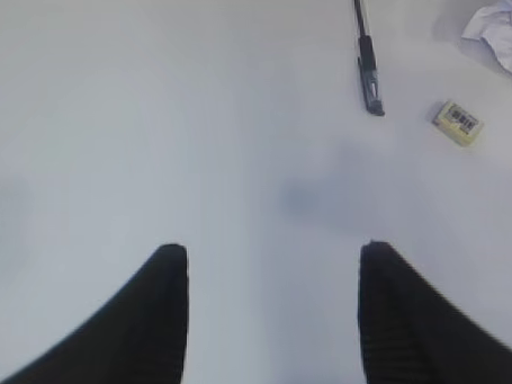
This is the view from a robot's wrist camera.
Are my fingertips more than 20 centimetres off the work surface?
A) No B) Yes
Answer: B) Yes
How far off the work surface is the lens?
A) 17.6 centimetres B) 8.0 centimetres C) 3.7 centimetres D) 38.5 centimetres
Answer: D) 38.5 centimetres
